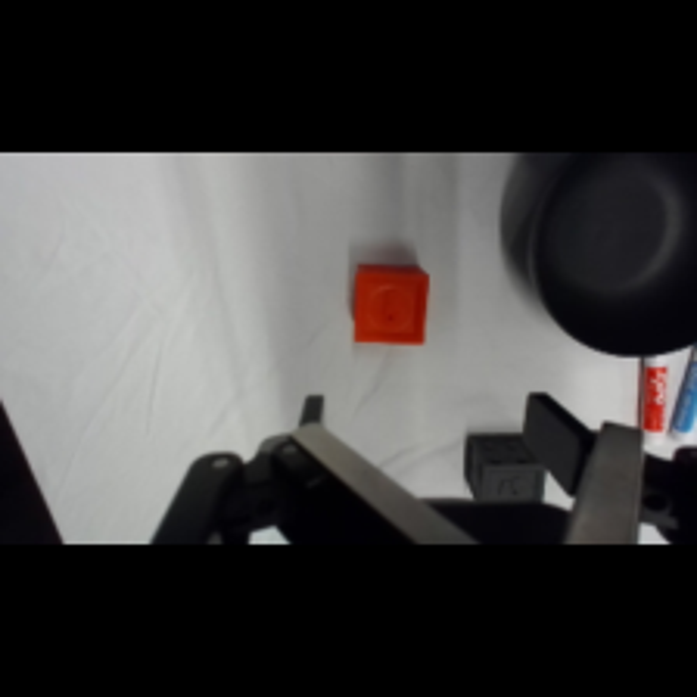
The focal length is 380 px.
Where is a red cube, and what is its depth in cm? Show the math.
Location: (390, 303)
Edge pixels: (353, 304), (424, 304)
Apparent span = 424 - 353 = 71 px
Physical span ≈ 5.6 cm
Depth = focal length · physical span / apparent span = 380 · 5.6 / 71 = 30.0 cm
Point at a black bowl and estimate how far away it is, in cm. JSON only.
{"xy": [611, 250], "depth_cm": 31.8}
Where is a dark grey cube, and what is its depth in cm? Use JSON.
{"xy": [502, 465], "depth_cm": 33.9}
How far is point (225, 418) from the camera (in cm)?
38.1
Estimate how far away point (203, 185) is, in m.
0.314
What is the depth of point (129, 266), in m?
0.336
